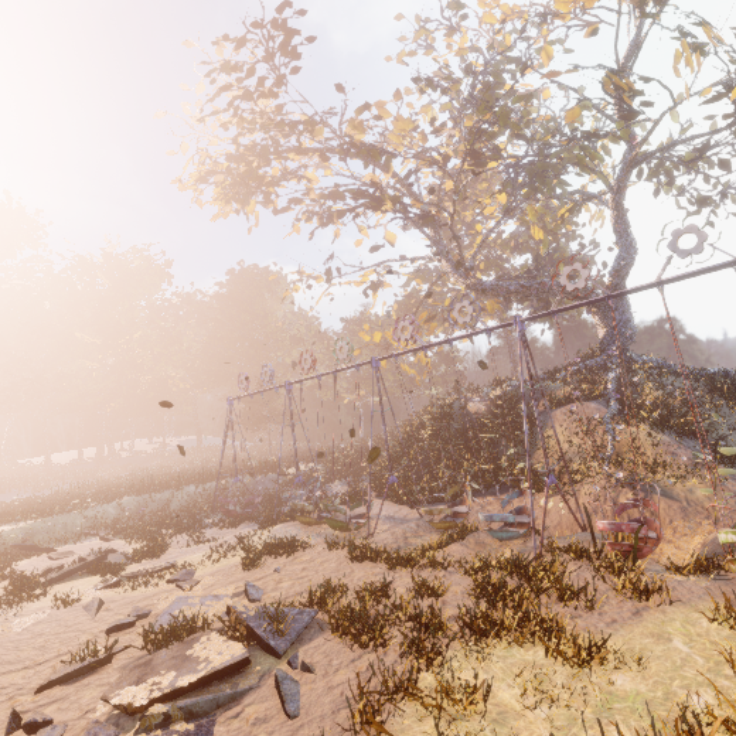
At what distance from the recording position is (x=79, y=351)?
62865 millimetres

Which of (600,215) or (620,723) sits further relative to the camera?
(600,215)

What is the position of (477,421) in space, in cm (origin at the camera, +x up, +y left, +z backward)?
(-252, -533, -2222)

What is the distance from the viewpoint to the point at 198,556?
16.2 metres

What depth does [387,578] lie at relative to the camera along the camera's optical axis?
11.5 m

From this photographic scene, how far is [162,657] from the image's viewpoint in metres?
8.71

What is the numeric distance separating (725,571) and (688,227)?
7.40 meters

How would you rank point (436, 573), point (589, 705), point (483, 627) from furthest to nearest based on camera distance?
point (436, 573)
point (483, 627)
point (589, 705)

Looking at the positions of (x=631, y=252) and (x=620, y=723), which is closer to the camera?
(x=620, y=723)

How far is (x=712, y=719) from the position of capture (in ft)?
18.0

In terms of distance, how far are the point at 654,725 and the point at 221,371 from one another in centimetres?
6097

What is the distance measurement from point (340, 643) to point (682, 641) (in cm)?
552

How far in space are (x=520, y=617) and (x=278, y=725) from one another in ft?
13.9

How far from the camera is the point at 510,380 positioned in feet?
82.6

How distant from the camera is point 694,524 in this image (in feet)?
44.0

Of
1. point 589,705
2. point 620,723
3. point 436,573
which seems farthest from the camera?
point 436,573

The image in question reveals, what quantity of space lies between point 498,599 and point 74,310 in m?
74.3

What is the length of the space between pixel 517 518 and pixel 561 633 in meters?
7.36

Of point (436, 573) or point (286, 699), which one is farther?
point (436, 573)

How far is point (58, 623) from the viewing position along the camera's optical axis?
37.8 ft

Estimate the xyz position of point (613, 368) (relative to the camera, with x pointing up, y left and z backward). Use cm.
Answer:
(3, -1269, -2359)

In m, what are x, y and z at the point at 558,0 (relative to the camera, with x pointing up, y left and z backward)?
(19.99, -10.34, -23.77)

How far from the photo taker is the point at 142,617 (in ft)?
36.2
